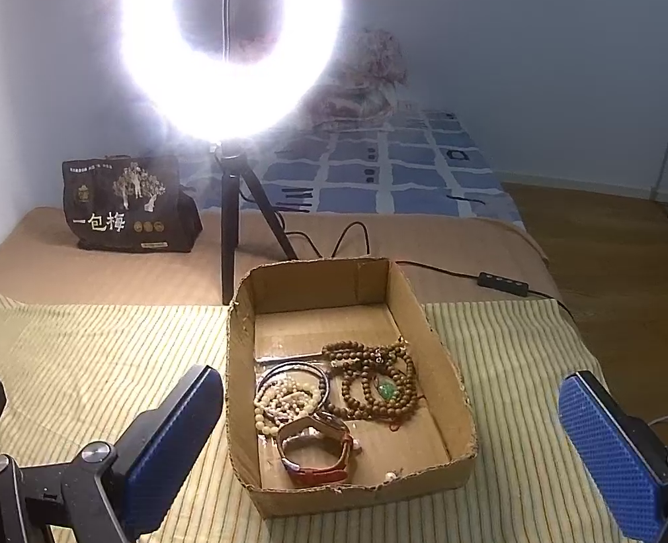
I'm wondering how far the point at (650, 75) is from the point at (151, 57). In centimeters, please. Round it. 199 centimeters.
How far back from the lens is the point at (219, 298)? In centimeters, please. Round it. 50 centimeters.
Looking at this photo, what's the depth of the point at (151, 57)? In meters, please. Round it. 0.39 meters.
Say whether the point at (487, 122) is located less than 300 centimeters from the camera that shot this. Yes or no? Yes.
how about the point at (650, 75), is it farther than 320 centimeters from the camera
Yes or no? No.
